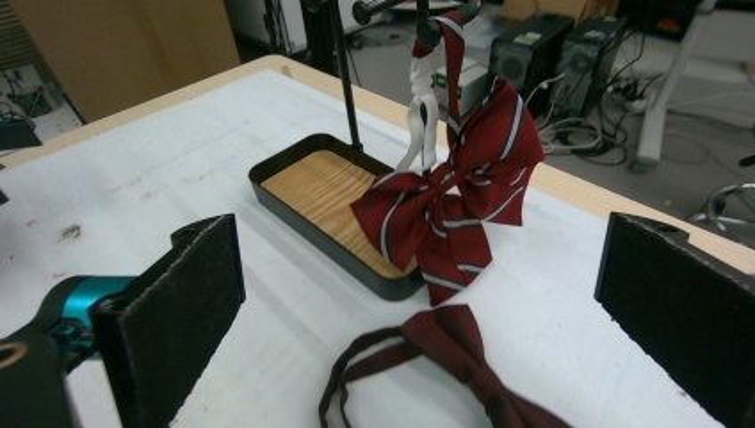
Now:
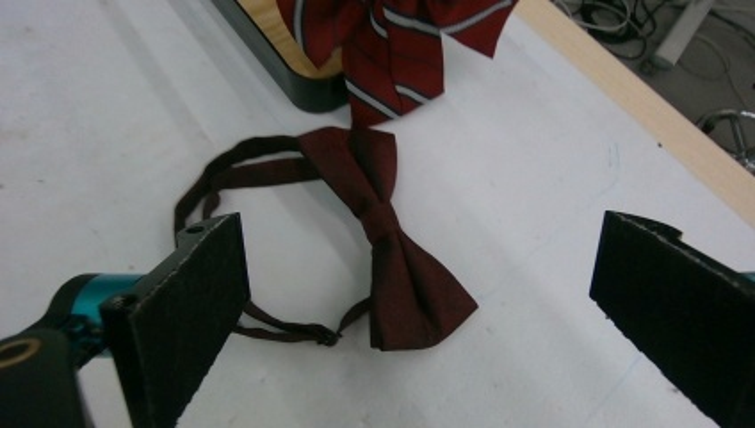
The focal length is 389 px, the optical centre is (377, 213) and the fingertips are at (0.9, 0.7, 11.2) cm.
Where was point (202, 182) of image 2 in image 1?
[332, 381]
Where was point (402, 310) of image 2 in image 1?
out of view
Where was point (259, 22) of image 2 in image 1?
[339, 240]
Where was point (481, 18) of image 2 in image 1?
[507, 203]
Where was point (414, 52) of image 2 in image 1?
[465, 239]
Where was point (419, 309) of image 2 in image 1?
out of view
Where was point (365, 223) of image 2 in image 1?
[473, 387]
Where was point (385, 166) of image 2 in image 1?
[471, 333]
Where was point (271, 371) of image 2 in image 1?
out of view
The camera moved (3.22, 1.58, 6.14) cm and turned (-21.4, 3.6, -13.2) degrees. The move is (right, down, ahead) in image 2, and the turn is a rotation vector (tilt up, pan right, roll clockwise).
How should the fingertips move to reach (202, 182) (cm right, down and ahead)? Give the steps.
In image 1: (332, 381)
Lens distortion: small
With the camera's turn undone = (332, 381) rotated by (21.4, -3.6, 13.2) degrees = (293, 212)
Parallax in x = 293 − 202 = 91 px
Pixels from centre = 293 − 377 = -84 px
Depth = (focal length × move right − pixels from centre × move ahead) / parallax = (389 × 3.22 − (-84) × 6.14) / 91 = (1252.58 − (-515.76)) / 91 = 1768.34 / 91 = 19.4 cm
Right of the camera = (x − centre x) × depth / focal length = (202 − 377) × 19.4 / 389 = -8.7 cm
Down from the camera = (y − centre y) × depth / focal length = (182 − 213) × 19.4 / 389 = -1.5 cm
From the fingertips = (right, down, depth) − fingertips = (-8.7, -1.5, 19.4) − (0.9, 0.7, 11.2) = (-9.6, -2.2, 8.2) cm
Is that point where the fingertips would close? no
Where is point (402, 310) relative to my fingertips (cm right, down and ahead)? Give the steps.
In image 1: out of view, so can't triangulate
Depth ≈ 16.6 cm
Right of the camera = (x − centre x) × depth / focal length = (402 − 377) × 16.6 / 389 = 1.1 cm
Down from the camera = (y − centre y) × depth / focal length = (310 − 213) × 16.6 / 389 = 4.1 cm
From the fingertips = (right, down, depth) − fingertips = (1.1, 4.1, 16.6) − (0.9, 0.7, 11.2) = (0.2, 3.4, 5.4) cm
Is that point where the fingertips would close? no
